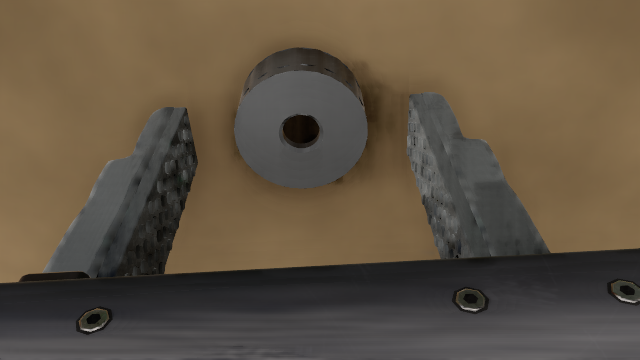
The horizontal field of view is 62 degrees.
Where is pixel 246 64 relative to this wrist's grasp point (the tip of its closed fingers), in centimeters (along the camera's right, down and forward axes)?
(-1.7, -2.1, 0.7)

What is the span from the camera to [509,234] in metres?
0.101

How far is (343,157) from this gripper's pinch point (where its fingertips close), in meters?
0.016

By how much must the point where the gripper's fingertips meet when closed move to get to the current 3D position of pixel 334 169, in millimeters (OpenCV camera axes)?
(11, 12, 7)

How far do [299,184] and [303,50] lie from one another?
0.138 ft

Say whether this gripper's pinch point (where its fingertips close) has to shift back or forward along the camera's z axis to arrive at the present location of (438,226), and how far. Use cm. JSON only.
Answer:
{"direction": "back", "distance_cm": 3.9}

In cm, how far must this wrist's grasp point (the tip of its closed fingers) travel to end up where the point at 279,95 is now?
1.3

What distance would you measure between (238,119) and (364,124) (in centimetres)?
3.8

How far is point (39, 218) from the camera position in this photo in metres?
0.202

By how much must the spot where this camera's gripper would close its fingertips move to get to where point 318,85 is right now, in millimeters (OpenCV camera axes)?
(6, -12, -9)

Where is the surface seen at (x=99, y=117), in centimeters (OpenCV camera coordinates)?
(-7.4, -2.1, 17.9)

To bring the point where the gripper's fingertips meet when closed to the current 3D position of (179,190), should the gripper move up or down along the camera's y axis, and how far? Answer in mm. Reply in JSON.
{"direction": "down", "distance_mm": 18}

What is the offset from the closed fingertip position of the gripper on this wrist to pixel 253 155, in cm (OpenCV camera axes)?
(-1.5, 0.8, 0.3)

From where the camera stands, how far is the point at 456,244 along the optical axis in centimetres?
10.6

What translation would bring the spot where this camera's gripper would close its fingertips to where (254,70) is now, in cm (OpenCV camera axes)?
(-1.4, -1.9, 0.4)

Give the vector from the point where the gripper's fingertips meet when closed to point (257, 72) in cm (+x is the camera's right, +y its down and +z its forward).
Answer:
(-1.3, -1.7, 0.0)

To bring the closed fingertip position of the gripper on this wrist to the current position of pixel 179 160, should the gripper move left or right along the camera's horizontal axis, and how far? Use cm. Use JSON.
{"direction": "left", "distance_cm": 3.2}

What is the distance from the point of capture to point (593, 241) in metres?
0.213

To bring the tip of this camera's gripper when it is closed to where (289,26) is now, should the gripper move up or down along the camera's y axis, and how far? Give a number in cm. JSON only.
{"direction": "up", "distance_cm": 3.1}

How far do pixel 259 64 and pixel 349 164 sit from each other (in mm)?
42
